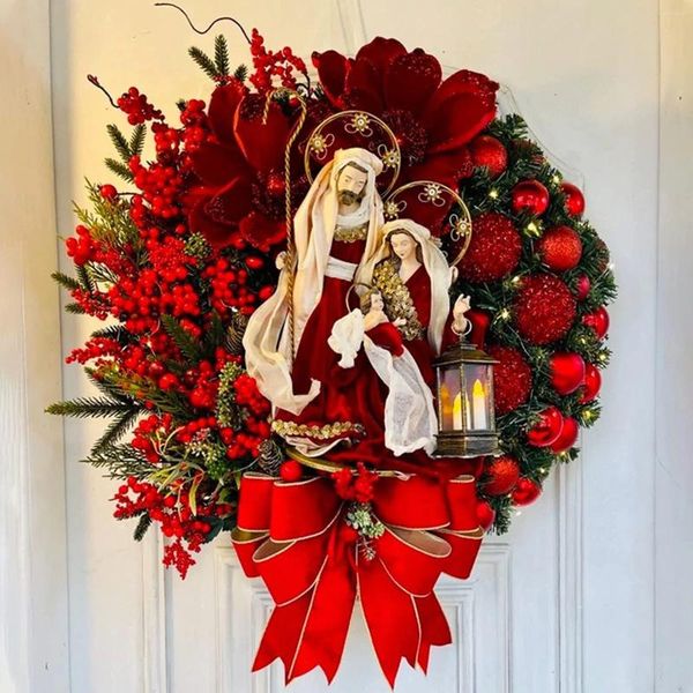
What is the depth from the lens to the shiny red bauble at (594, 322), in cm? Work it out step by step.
Edges: (592, 311), (606, 337)
Real size across the view ≈ 4.9 cm
Apparent size = sqrt((606 - 592)^2 + (337 - 311)^2) = 30 px
Focal length ≈ 600 px
Distance = focal length * real size / apparent size = 600 * 4.9 / 30 = 98.0 cm
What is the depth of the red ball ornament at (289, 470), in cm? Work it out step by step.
Edges: (279, 471), (303, 471)
Real size across the view ≈ 3.3 cm
Apparent size = 303 - 279 = 24 px
Distance = focal length * real size / apparent size = 600 * 3.3 / 24 = 82.5 cm
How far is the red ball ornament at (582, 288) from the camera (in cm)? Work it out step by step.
Edges: (583, 275), (583, 299)
Real size across the view ≈ 3.9 cm
Apparent size = 299 - 275 = 24 px
Distance = focal length * real size / apparent size = 600 * 3.9 / 24 = 97.5 cm
